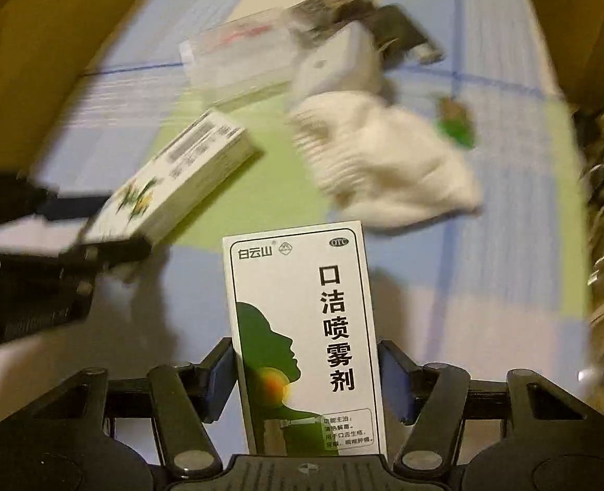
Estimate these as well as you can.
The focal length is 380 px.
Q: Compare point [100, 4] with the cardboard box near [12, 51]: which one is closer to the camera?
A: The cardboard box near [12, 51] is nearer.
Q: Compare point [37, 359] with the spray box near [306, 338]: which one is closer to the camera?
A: The spray box near [306, 338] is nearer.
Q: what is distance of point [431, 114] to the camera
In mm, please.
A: Roughly 260 millimeters.
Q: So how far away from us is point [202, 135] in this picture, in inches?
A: I'd say 9.8 inches.
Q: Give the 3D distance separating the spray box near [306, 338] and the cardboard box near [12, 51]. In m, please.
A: Around 0.372 meters, point to point.
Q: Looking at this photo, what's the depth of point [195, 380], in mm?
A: It's 98 millimeters away.
